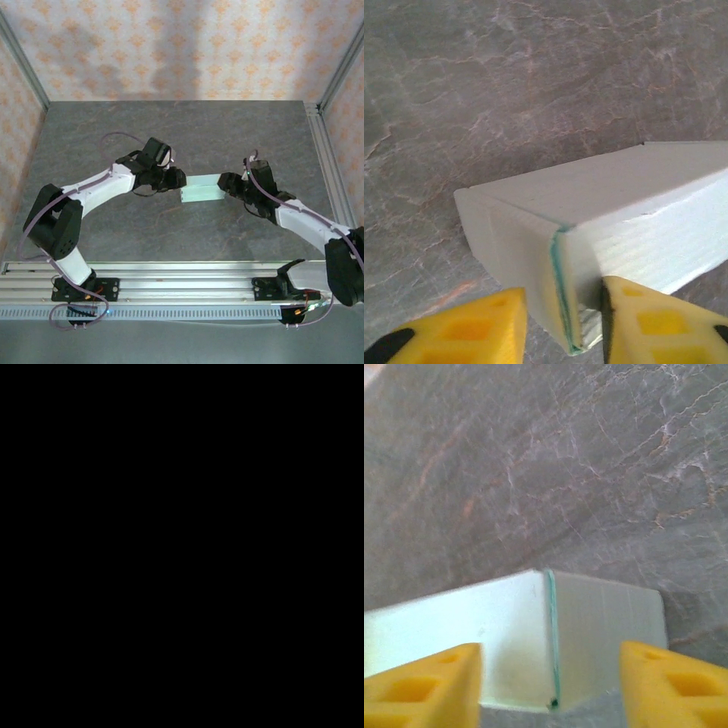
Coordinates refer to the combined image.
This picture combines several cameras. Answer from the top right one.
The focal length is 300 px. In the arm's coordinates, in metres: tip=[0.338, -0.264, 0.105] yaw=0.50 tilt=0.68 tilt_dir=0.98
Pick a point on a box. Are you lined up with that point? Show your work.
Box: at (638, 205)
Where the gripper would land if lowered straight down: (562, 293)
Gap right in the picture ≈ 0.026 m
Gap up in the picture ≈ 0.026 m
Picture right, in the arm's axes = (cos(yaw), sin(yaw)) = (cos(0.50), sin(0.50)) = (0.878, 0.479)
Picture up, in the arm's axes = (-sin(yaw), cos(yaw)) = (-0.479, 0.878)
Move = gap right × picture right + gap up × picture up = 0.026 × (0.878, 0.479) + 0.026 × (-0.479, 0.878) = (0.010, 0.035) m
Target = tip + move = (0.338, -0.264) + (0.010, 0.035) = (0.348, -0.229) m
Length of the move = √(0.010² + 0.035²) = 0.036 m
Lined up (within 0.02 m)? 0.036 ≥ 0.02, so no
